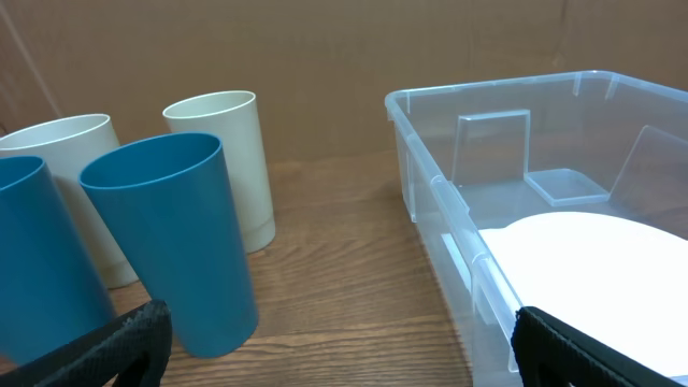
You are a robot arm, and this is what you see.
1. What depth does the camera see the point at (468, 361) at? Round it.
Approx. 10 inches
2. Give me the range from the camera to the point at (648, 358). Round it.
Approx. 9 inches
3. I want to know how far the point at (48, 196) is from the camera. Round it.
Approx. 9 inches
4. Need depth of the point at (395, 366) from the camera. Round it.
Approx. 10 inches
